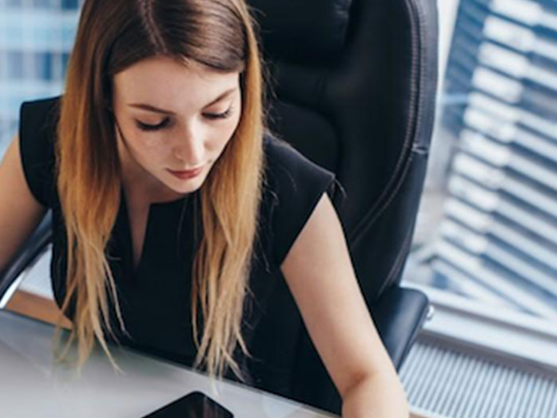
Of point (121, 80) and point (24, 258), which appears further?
point (24, 258)

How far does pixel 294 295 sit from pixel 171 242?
168 mm

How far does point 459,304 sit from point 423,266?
0.15 meters

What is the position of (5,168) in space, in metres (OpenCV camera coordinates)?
(-0.36, -0.05, 1.23)

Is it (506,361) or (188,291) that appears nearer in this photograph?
(188,291)

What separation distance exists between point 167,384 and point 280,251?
0.21 meters

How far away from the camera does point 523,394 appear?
225 cm

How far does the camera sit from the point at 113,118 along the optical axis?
3.60 feet

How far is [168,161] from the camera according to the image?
105cm

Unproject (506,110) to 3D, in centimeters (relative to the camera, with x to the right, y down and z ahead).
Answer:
(52, -22, 229)

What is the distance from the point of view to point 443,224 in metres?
2.52

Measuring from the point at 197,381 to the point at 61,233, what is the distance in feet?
0.91

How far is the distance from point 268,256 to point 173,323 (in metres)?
0.17

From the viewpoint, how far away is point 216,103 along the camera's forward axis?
3.39 ft

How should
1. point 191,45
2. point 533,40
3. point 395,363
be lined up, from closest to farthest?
point 191,45
point 395,363
point 533,40

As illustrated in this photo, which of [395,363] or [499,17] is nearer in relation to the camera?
[395,363]

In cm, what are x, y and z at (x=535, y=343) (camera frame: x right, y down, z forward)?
(61, 32, 240)

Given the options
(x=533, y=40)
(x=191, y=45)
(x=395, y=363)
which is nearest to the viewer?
(x=191, y=45)

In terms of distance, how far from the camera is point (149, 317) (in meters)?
1.25

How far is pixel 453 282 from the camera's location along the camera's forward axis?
8.36 ft

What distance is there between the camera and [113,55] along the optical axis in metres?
1.03

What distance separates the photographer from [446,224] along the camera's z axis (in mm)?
2515

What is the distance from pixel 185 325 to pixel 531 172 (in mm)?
1313
